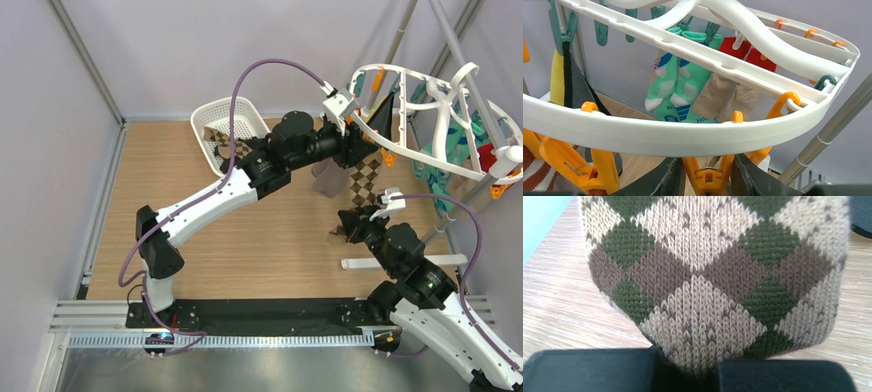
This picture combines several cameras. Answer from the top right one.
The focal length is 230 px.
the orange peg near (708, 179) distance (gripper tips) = 2.4 centimeters
